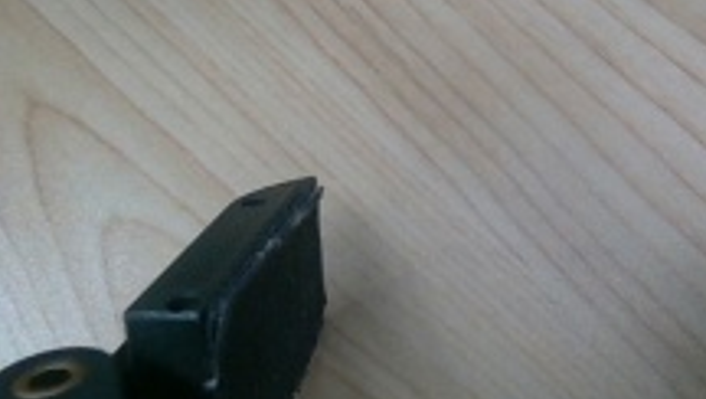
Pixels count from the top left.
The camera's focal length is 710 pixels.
Pixel (652, 34) to pixel (387, 50), how far, in centimeters? Use a full sentence. The vector from pixel (652, 34) to pixel (387, 50) has a length of 4.9 centimeters.
Pixel (576, 57) to pixel (83, 132), how far, in centimeters? Use a full sentence. The vector from pixel (576, 57) to pixel (83, 132) has a length of 8.7 centimeters.
Pixel (671, 80) to pixel (37, 358), how far, in centimeters? Use a full sentence. The vector from pixel (671, 80) to pixel (37, 358) has a length of 10.4 centimeters.
Tell me the distance between the camera and pixel (576, 57). In centimeters, please. Use a full sentence. By my estimate, pixel (576, 57) is 12.4 centimeters from the camera.
